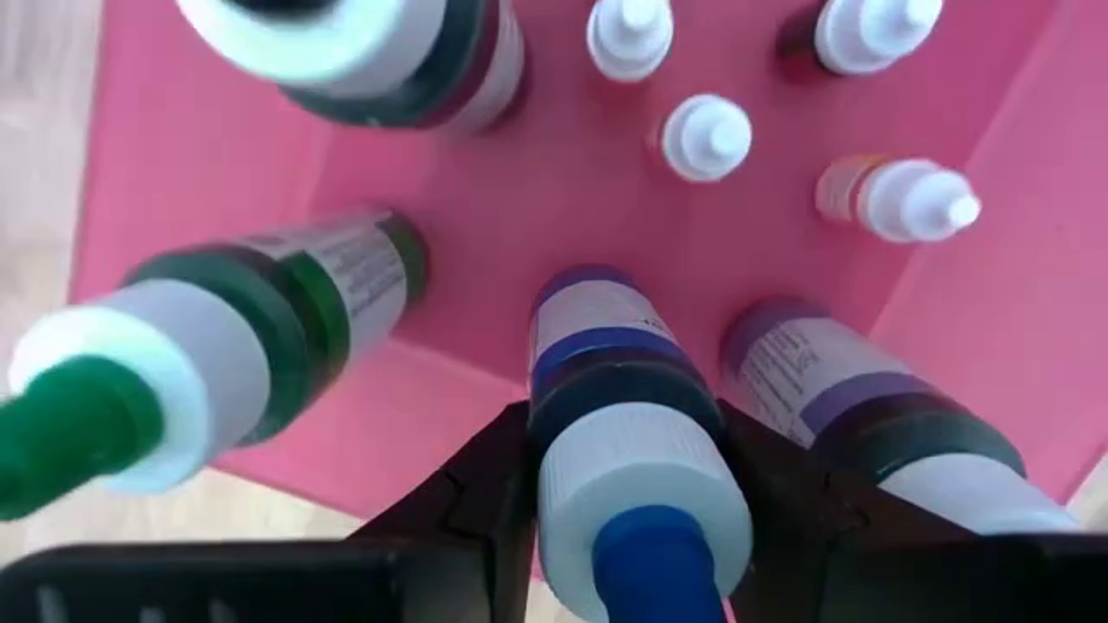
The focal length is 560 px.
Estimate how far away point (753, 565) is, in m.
0.078
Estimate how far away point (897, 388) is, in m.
0.110
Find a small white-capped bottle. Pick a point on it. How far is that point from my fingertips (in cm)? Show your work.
Where the fingertips would meet: pixel (610, 414), depth: about 11.0 cm
Small white-capped bottle: pixel (629, 35), depth: about 10.7 cm
Forward = object depth - fingertip depth = 10.7 - 11.0 = -0.3 cm
Right of the fingertips: about 0.4 cm
Down from the fingertips: about -7.3 cm
Distance = sqrt(forward^2 + right^2 + down^2) = sqrt((-0.3)^2 + 0.4^2 + (-7.3)^2) = 7.3 cm
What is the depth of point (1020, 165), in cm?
14.9
